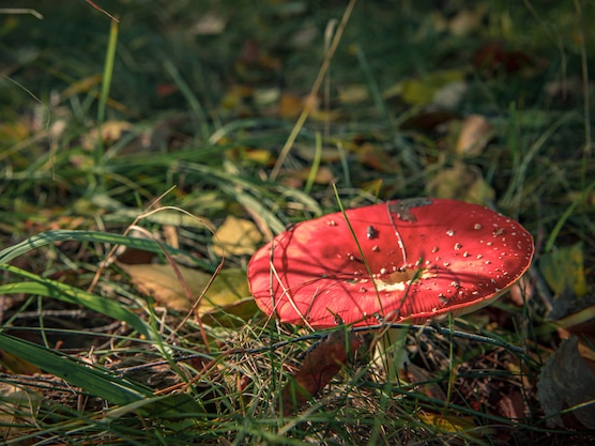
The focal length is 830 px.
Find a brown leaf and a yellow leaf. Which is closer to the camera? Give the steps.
Brown leaf: pixel (319, 369), depth ≈ 37.7 cm
Yellow leaf: pixel (194, 281), depth ≈ 48.2 cm
Compare the depths: 37.7 < 48.2
Closer to the camera: brown leaf
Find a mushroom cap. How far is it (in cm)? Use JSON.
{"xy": [390, 264], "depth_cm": 43.2}
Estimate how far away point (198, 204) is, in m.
0.61
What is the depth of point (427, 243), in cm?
43.1
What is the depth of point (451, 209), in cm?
44.1
